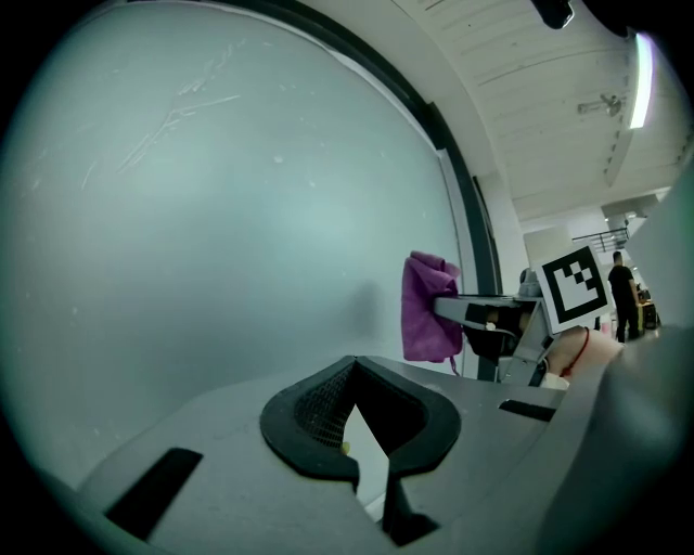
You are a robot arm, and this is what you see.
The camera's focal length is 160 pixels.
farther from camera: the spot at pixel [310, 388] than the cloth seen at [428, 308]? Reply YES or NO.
NO.
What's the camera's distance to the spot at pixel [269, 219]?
About 14.8 cm.
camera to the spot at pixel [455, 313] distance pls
About 16.8 cm.
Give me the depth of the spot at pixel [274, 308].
About 14.3 cm.
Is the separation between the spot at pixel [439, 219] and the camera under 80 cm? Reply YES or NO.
YES.
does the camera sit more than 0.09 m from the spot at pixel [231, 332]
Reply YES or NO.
YES.
